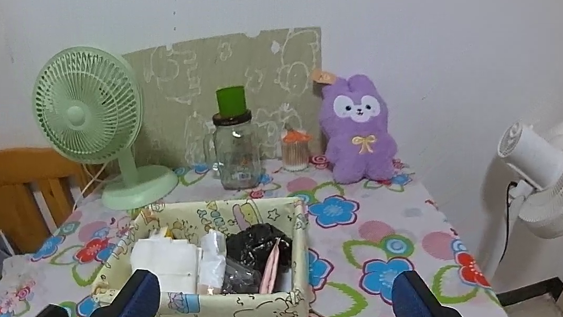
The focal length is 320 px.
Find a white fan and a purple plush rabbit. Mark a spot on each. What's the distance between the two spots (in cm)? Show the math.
White fan: at (550, 185), depth ≈ 52.4 cm
Purple plush rabbit: at (354, 114), depth ≈ 57.8 cm
Offset in the image plane ≈ 47.9 cm
Depth offset = 57.8 - 52.4 = 5.4 cm
Total distance = sqrt(offset in the image plane^2 + depth offset^2) = sqrt(47.9^2 + 5.4^2) = 48.2 cm
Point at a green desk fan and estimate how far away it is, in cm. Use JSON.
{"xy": [86, 93], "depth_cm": 43.6}
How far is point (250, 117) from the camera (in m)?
0.565
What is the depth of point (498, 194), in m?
0.766
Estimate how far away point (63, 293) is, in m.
0.379
